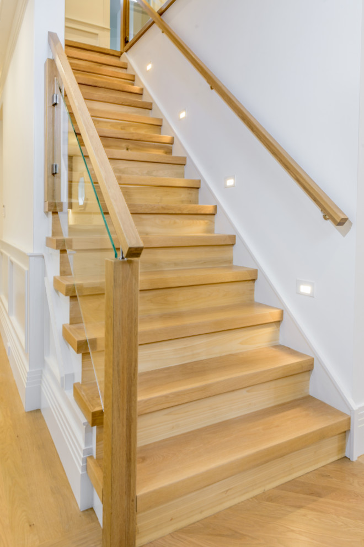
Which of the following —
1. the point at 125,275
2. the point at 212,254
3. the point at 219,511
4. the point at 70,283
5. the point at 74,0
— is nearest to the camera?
the point at 125,275

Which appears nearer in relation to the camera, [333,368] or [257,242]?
[333,368]

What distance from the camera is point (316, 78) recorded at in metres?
2.06

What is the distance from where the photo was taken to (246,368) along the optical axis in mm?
1904

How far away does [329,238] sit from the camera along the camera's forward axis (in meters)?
2.00

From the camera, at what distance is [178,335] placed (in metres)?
1.91

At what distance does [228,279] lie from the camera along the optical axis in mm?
2383

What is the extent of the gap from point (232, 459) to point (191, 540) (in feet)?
0.98

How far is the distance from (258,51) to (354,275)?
1.58 metres

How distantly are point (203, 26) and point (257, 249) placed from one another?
76.1 inches

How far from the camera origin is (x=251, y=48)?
102 inches

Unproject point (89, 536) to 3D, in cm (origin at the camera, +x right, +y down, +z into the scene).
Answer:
(-33, 93, 140)

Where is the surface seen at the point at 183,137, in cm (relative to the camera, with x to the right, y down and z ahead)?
(2, -117, 343)

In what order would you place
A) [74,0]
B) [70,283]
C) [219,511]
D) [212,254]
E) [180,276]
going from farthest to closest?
[74,0] > [212,254] > [180,276] > [70,283] > [219,511]

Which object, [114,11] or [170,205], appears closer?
[170,205]

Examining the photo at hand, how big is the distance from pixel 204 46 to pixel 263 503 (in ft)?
10.3

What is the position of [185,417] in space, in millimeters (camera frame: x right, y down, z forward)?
(13, 614, 1691)

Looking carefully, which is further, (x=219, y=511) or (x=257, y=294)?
(x=257, y=294)

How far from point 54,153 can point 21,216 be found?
73 cm

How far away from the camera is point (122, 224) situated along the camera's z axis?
120 cm

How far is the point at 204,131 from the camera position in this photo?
3.13 m

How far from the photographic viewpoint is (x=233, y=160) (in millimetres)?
2771

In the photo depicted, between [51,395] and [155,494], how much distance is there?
1.03 metres
